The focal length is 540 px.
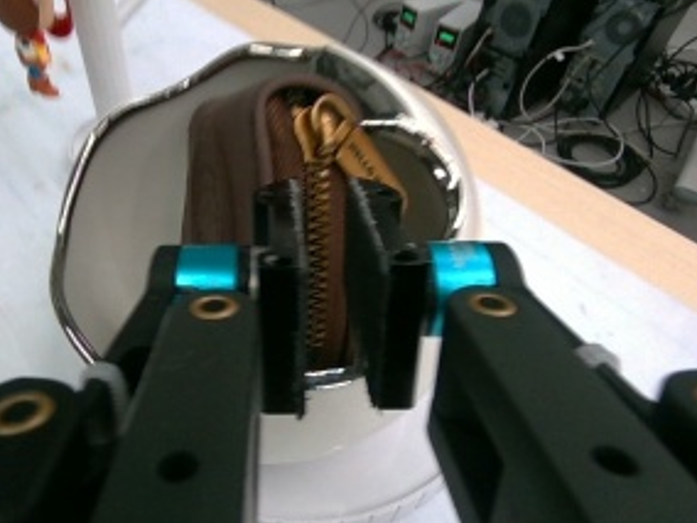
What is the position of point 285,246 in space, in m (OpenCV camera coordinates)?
(-0.011, -0.003, 0.090)

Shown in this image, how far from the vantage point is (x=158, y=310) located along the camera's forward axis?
0.256 ft

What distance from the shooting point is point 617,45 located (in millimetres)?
1416

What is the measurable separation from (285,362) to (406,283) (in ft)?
0.079

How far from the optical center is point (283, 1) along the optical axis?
1.914 meters

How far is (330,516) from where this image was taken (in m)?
0.175

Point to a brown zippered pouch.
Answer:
[231, 158]

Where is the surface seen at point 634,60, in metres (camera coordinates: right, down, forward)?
(0.703, -0.502, 1.416)

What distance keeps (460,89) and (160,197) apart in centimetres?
146.8

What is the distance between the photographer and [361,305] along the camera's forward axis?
10.0 cm

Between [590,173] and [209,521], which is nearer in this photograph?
[209,521]

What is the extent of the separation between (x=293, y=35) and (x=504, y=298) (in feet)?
1.243

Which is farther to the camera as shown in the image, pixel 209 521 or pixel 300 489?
pixel 300 489

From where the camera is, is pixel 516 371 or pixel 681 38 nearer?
pixel 516 371

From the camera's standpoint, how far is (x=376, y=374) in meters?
0.097

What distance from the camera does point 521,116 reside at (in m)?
1.546

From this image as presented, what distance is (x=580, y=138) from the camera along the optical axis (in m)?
1.509

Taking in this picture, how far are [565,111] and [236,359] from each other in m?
1.684
